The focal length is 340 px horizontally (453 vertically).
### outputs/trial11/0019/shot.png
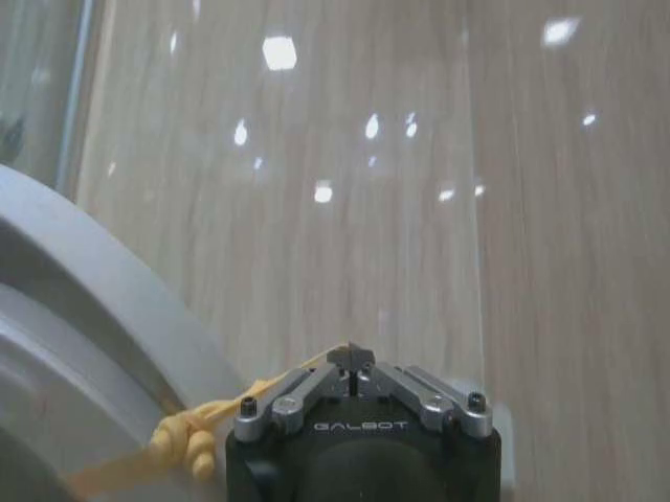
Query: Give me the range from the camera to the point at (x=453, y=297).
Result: 27.2 inches.
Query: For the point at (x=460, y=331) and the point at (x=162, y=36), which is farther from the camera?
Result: The point at (x=162, y=36).
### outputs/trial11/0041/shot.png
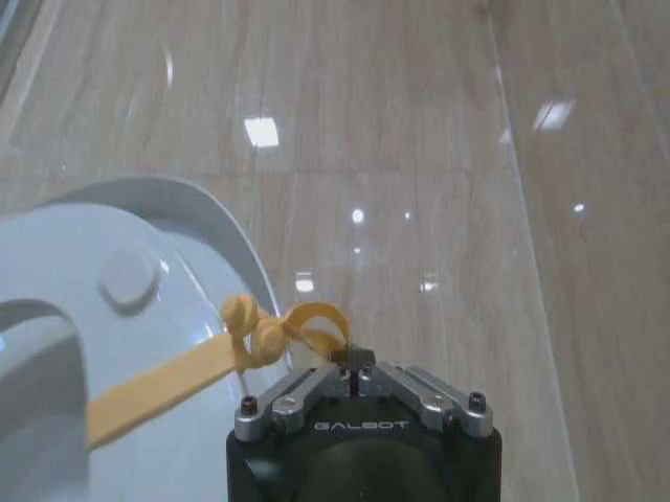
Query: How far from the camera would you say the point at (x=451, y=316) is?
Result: 24.5 inches.
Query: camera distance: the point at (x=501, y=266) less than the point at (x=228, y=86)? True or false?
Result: True.
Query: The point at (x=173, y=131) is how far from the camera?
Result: 31.2 inches.
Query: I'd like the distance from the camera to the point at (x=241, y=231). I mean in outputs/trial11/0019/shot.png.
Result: 30.6 inches.
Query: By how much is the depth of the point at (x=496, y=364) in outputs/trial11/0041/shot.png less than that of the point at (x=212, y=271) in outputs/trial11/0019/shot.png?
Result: 7.1 inches.
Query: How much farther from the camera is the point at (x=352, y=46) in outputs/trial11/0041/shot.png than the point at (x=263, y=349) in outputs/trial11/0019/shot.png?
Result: 4.6 inches.
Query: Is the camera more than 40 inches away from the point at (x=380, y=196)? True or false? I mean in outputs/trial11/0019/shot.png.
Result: False.
